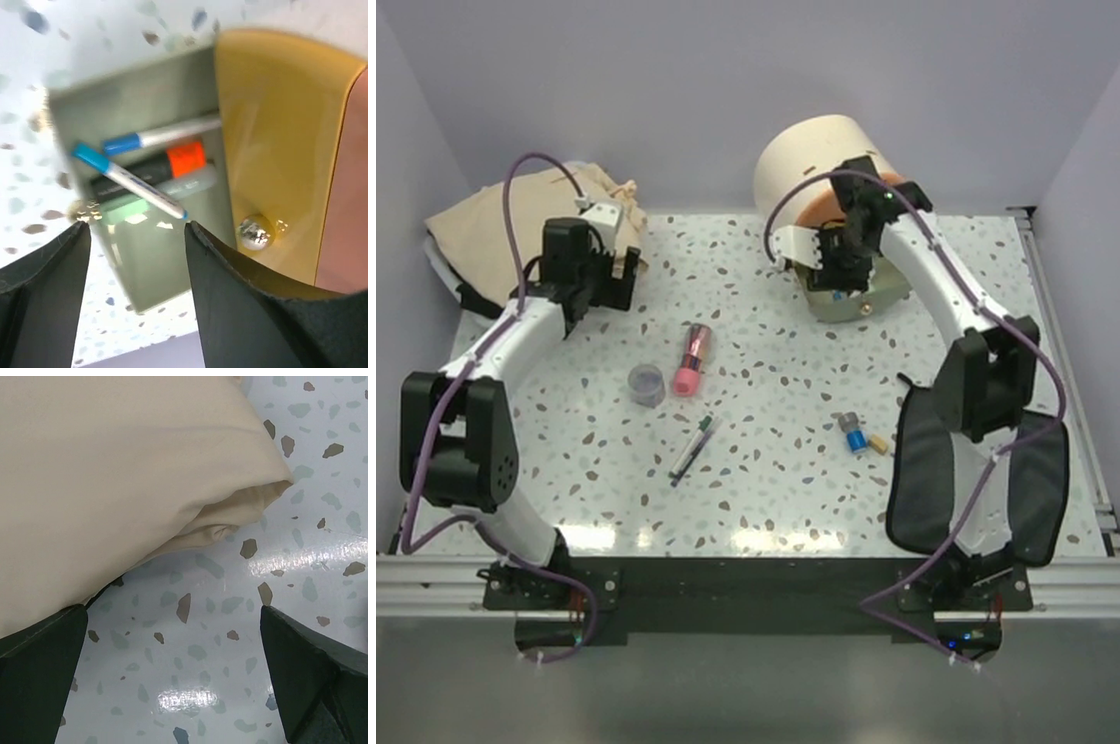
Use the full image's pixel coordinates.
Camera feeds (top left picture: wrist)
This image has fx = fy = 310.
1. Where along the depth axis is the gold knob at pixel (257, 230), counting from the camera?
7.4 inches
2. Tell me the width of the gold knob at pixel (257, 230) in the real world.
0.9 inches
